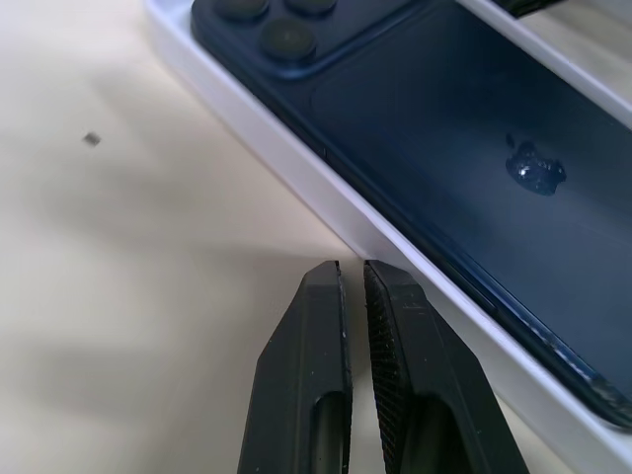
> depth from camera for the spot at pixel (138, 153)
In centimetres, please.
11.2 cm, roughly.
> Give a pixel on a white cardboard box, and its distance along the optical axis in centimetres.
(297, 168), 10.1 cm
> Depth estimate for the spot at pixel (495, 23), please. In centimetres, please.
Looks like 12.4 cm.
